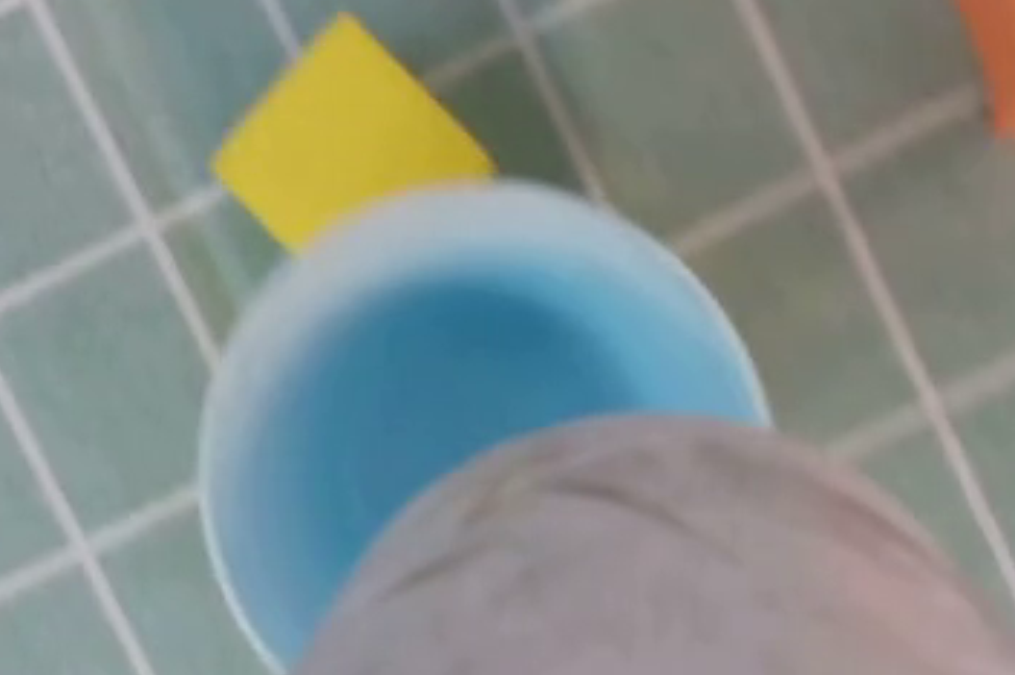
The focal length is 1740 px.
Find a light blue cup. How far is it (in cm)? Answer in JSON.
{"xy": [425, 419], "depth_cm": 26.1}
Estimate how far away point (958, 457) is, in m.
0.350
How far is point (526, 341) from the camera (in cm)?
25.7
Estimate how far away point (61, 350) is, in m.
0.352
